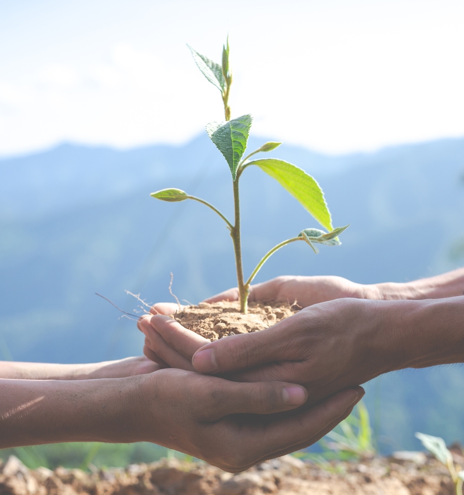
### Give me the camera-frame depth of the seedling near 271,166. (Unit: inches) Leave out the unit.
19.3

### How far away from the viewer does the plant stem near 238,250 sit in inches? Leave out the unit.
19.0

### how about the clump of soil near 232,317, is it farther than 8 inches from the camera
yes

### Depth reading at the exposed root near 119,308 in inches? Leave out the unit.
18.9

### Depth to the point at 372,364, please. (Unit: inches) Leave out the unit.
17.4

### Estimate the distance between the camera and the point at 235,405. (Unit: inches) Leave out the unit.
15.9

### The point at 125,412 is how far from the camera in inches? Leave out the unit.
17.0

